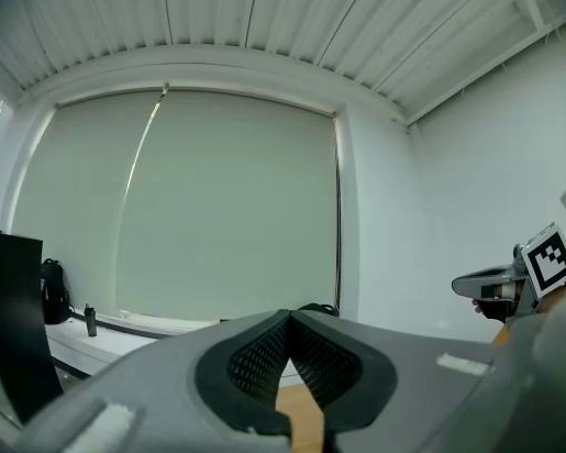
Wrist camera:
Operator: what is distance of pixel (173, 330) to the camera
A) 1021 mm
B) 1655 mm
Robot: A
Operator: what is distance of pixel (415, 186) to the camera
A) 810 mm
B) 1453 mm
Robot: B
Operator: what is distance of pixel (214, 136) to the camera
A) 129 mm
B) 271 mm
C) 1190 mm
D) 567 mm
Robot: C
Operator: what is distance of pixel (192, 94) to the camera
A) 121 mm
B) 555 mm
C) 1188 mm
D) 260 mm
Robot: C
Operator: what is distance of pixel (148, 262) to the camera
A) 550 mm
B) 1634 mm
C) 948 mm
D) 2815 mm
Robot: C
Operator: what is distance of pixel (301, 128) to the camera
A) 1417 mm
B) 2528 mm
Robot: A
